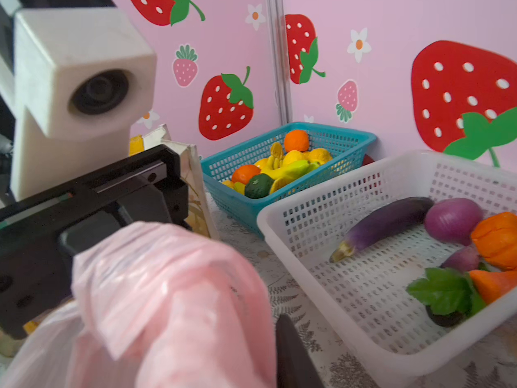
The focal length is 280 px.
**Question:** Mirror this picture across its vertical midline: is the onion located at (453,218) now left or right of centre?
[A] left
[B] right
**Answer:** [A] left

**Question:** Reading the camera's view from left to right, is the gripper reached after the eggplant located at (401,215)?
[A] no
[B] yes
**Answer:** [A] no

